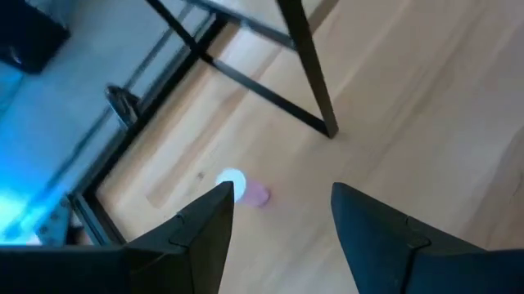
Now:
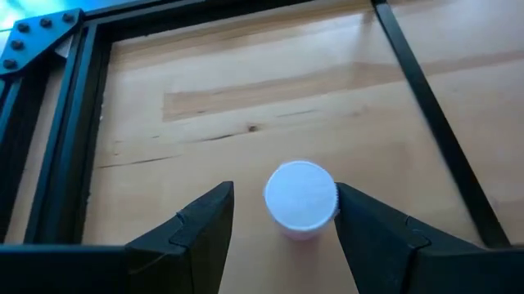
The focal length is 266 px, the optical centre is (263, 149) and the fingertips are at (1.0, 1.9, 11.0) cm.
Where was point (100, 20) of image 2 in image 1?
[81, 190]
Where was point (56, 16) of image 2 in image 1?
[57, 208]
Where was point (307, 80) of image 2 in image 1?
[207, 129]
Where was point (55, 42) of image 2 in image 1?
[67, 222]
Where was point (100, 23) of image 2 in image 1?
[82, 191]
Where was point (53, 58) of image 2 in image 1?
[74, 231]
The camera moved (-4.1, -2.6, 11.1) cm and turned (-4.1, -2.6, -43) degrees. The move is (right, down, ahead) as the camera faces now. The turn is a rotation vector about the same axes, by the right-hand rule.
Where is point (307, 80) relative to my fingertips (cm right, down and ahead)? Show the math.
Same point in image 1: (207, 129)
Lens distortion: small
With the camera's turn undone = (207, 129) rotated by (4.1, 2.6, 43) degrees = (253, 83)
Disparity in x = 253 − 307 = -54 px
Pixels from centre = 253 − 263 = -10 px
Depth = (focal length × move right − pixels from centre × move ahead) ÷ disparity = (266 × (-4.1) − (-10) × 11.1) ÷ (-54) = (-1090.6 − (-111)) ÷ (-54) = -979.6 ÷ (-54) = 18.1 cm
Right of the camera = (x − centre x) × depth ÷ focal length = (307 − 263) × 18.1 ÷ 266 = 3.0 cm
Down from the camera = (y − centre y) × depth ÷ focal length = (80 − 149) × 18.1 ÷ 266 = -4.7 cm
Offset = (right, down, depth) − fingertips = (3.0, -4.7, 18.1) − (1.0, 1.9, 11.0) = (2.0, -6.6, 7.1) cm
Between the fingers? no
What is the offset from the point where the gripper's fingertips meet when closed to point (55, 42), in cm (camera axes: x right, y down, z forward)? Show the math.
Same point in image 1: (67, 222)
Lens distortion: small
With the camera's turn undone = (67, 222) rotated by (4.1, 2.6, 43) degrees = (93, 58)
Disparity in x = 93 − 55 = 38 px
Pixels from centre = 93 − 263 = -170 px
Depth = (focal length × move right − pixels from centre × move ahead) ÷ disparity = (266 × (-4.1) − (-170) × 11.1) ÷ 38 = (-1090.6 − (-1887)) ÷ 38 = 796.4 ÷ 38 = 21.0 cm
Right of the camera ≈ -16.7 cm
Down from the camera ≈ -8.6 cm
Offset = (right, down, depth) − fingertips = (-16.7, -8.6, 21.0) − (1.0, 1.9, 11.0) = (-17.7, -10.5, 10.0) cm
Between the fingers? no
